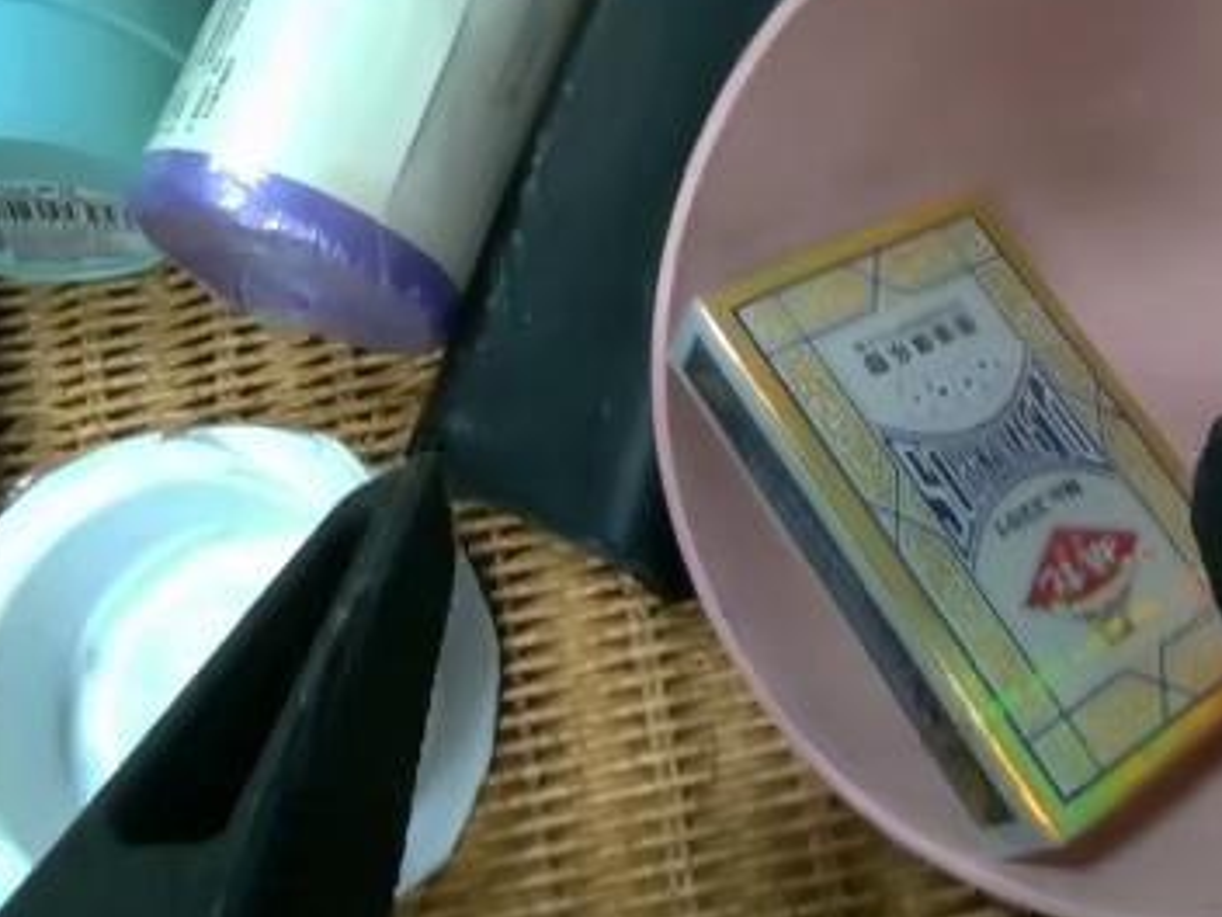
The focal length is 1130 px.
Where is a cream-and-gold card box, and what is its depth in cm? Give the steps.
Location: (991, 519)
Endpoints: (818, 255), (1161, 773)
Apparent size = sqrt((1161 - 818)^2 + (773 - 255)^2) = 621 px
Physical size: about 9.3 cm
Depth = focal length * physical size / apparent size = 1130 * 9.3 / 621 = 16.9 cm
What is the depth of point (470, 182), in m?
0.207
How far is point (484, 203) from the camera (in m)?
0.211
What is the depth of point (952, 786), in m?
0.167
